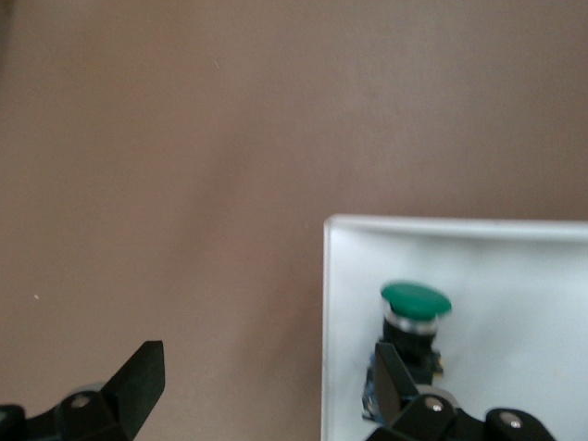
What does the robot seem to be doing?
Picking up or placing a push button at a white tray
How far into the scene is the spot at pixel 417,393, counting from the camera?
11 centimeters
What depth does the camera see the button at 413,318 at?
20 centimeters
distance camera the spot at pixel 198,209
34 centimeters
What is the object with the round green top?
A push button
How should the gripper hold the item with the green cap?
Grip it gently but firmly around its black body, below the cap.
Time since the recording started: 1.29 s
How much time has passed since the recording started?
1.29 seconds have passed since the recording started.
